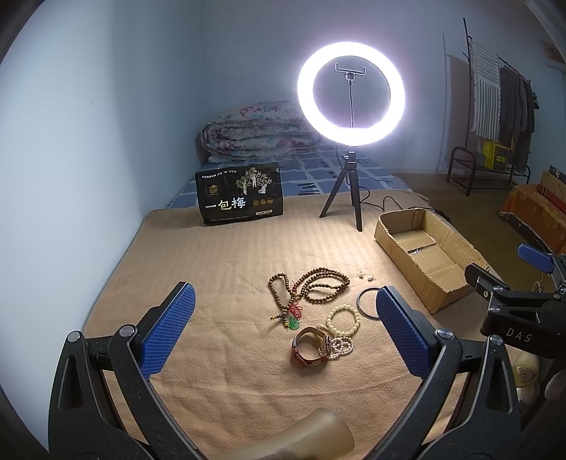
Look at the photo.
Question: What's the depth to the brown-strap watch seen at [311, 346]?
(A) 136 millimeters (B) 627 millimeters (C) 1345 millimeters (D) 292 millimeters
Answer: D

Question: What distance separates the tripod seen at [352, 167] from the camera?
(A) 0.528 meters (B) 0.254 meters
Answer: A

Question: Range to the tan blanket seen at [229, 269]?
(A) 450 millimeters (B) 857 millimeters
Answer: A

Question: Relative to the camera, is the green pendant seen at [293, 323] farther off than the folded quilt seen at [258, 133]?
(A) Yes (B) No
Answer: B

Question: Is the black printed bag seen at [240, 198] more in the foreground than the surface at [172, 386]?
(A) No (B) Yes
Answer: A

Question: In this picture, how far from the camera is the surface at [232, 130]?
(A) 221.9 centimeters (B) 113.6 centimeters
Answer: B

